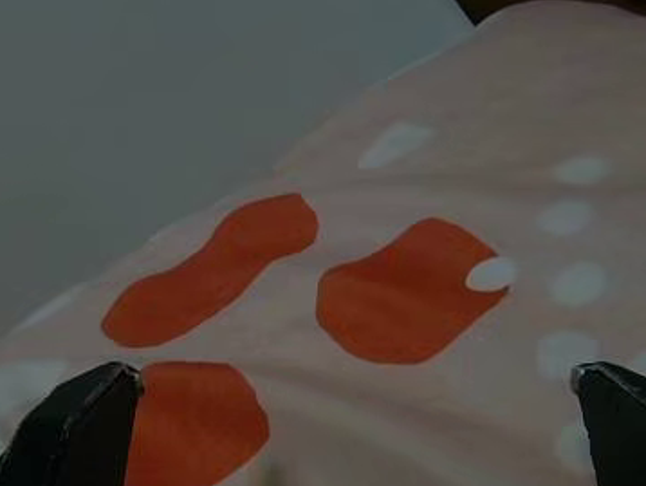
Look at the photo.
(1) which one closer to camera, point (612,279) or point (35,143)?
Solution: Point (612,279)
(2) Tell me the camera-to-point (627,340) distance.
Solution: 0.169m
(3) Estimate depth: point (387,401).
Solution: 0.171m
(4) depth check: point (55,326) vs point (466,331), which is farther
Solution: Point (55,326)
